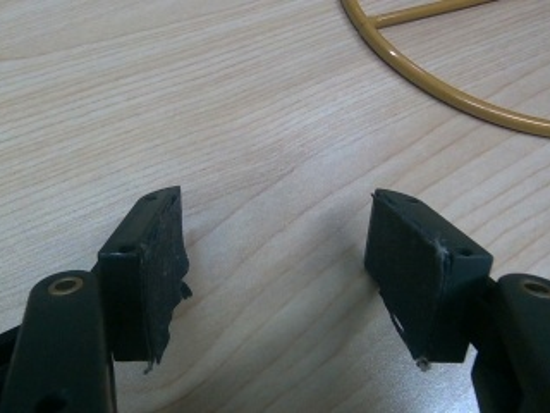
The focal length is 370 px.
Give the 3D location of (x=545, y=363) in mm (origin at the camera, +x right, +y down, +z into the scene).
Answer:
(33, 20, 49)

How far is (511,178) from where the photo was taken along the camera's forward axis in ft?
0.43

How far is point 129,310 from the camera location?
0.07 meters

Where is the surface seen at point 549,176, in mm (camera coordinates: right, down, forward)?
(91, -10, 132)

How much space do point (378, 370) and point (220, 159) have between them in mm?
79

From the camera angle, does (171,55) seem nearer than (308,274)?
No

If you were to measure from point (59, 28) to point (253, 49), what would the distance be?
0.08 m

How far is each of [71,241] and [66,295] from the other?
0.05 metres

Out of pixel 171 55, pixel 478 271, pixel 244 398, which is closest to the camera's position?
pixel 478 271

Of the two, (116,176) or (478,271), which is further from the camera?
(116,176)

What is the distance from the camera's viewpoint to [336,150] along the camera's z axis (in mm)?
130

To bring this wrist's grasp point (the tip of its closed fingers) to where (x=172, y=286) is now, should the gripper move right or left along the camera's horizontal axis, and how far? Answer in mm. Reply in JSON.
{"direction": "left", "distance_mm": 23}

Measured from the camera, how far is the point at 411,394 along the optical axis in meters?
0.10

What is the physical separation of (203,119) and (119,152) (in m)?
0.03

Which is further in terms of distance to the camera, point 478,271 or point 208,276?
point 208,276

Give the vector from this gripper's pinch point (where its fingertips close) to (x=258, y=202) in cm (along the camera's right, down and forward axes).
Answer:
(-0.5, -0.9, 0.6)

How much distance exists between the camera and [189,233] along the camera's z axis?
0.11 meters

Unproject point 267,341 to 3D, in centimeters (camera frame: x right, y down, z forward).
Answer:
(-0.2, 3.7, 10.2)

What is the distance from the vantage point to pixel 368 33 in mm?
152

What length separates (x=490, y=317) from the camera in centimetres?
6.2

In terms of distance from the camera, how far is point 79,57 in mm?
140

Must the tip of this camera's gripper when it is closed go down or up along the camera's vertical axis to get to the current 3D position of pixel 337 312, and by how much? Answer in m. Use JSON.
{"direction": "down", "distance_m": 0.022}

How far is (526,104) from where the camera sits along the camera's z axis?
0.14 metres

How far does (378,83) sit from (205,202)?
0.264 feet

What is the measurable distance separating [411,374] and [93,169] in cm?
11.4

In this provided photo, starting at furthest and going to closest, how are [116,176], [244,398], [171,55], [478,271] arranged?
[171,55] → [116,176] → [244,398] → [478,271]

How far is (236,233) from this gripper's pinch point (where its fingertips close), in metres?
0.01
